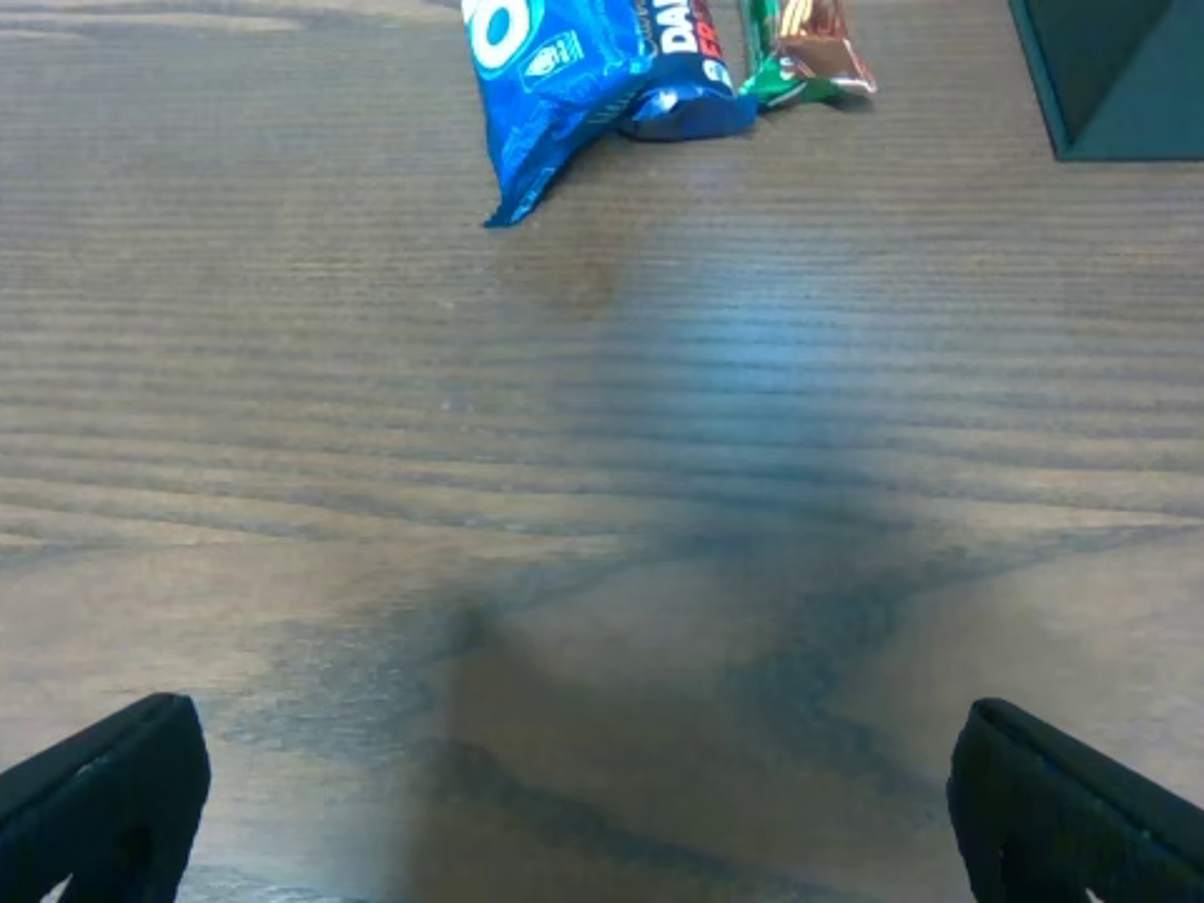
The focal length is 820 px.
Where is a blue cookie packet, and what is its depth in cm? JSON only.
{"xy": [560, 53], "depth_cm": 19.6}
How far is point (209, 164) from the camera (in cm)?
24.3
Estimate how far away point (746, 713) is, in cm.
16.8
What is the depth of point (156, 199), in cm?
23.8
